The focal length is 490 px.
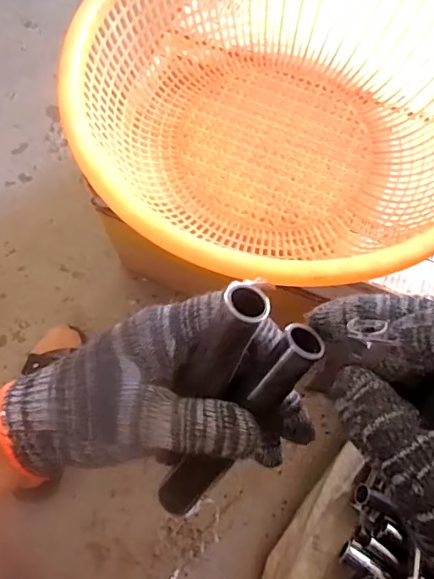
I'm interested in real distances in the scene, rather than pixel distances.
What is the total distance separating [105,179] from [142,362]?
0.20 meters

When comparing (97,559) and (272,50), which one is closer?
(272,50)

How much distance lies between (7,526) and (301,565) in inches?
15.92

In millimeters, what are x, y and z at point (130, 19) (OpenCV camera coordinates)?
(-90, -283, 491)

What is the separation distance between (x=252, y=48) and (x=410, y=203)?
0.28 meters

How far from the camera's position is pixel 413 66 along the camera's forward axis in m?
0.53

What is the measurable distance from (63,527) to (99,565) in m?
0.07

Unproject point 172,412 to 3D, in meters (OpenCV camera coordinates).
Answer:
(-0.020, 0.054, 0.224)

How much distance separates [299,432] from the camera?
244 mm

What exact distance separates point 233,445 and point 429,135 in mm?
438

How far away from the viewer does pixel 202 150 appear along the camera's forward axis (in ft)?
1.77

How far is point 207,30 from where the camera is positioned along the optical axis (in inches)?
22.19

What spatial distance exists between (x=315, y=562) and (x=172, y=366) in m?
0.57

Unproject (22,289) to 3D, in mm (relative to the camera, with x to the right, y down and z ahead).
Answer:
(-319, -3, 802)

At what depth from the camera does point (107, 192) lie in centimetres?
38.0

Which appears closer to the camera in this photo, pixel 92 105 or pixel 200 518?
pixel 92 105

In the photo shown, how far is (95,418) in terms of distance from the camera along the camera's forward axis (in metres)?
0.23

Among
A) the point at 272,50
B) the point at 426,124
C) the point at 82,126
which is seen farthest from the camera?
the point at 272,50

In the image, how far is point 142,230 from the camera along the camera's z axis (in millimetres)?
378

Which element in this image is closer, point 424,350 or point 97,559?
point 424,350

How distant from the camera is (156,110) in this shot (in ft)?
1.81

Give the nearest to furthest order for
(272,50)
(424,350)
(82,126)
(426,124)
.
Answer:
(424,350) → (82,126) → (426,124) → (272,50)

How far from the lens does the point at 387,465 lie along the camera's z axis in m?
0.19
